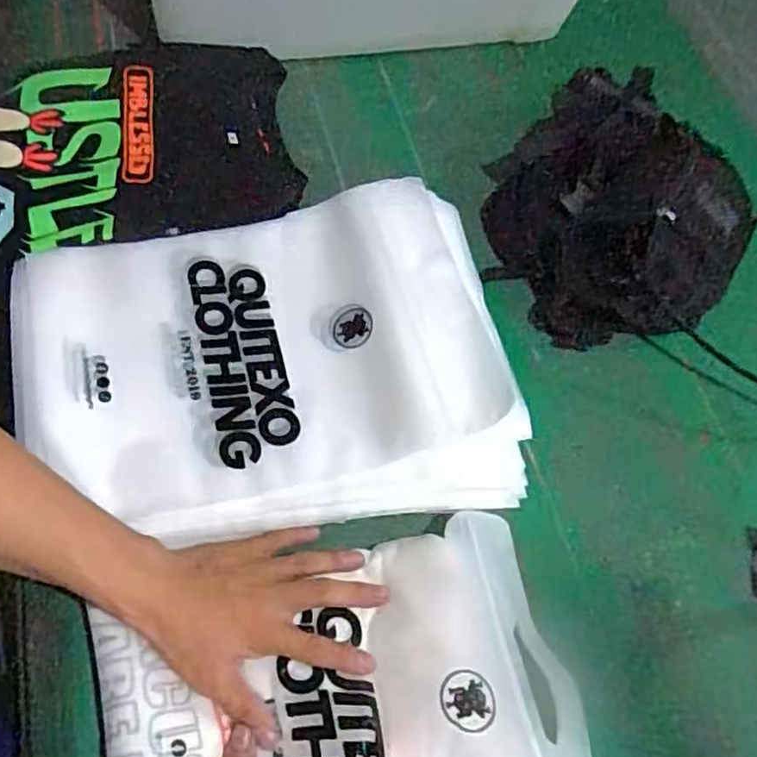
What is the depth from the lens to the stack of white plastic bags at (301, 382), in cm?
56.1
